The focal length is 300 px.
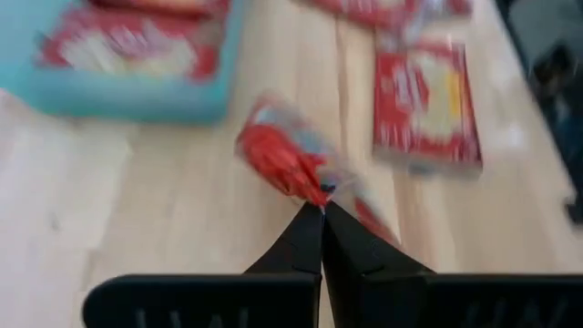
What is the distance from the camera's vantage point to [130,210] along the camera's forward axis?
23.2 centimetres

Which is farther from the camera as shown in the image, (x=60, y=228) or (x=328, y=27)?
(x=328, y=27)

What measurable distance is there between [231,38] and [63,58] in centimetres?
15.1

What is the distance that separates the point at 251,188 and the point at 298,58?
0.540 feet

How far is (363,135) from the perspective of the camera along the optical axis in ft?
0.952

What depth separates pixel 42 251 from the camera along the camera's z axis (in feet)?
0.693

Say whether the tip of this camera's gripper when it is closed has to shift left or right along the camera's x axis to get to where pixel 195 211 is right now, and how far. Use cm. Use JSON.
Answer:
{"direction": "left", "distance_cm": 8.9}

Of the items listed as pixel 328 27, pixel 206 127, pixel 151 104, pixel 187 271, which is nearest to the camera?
pixel 187 271

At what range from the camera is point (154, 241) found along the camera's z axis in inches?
8.78

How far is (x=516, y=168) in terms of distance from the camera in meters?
0.291

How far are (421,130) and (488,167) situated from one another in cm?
7.6

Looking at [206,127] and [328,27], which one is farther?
[328,27]

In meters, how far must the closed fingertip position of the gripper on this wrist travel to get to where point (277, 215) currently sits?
0.137

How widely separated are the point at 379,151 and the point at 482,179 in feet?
0.336

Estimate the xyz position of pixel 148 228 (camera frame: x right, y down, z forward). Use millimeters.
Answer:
(-112, 47, 227)

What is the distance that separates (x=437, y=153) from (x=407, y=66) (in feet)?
0.371

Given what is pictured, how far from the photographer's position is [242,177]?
10.07 inches

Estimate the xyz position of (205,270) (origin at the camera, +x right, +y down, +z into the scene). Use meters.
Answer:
(-0.066, 0.076, 0.218)

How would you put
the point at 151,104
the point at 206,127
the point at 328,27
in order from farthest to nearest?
1. the point at 328,27
2. the point at 206,127
3. the point at 151,104

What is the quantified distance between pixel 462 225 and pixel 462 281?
10.18 inches

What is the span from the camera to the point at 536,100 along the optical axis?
1.088 feet

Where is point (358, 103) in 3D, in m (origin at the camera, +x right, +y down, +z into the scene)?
(0.067, -0.066, 0.308)

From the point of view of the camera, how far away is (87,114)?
0.251m

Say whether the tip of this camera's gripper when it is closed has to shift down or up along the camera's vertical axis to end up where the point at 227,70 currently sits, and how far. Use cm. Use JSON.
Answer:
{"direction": "up", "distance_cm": 10.1}

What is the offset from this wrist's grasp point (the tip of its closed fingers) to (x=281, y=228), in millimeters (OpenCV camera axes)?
(-21, 30, 129)

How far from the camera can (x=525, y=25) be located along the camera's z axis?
0.379m
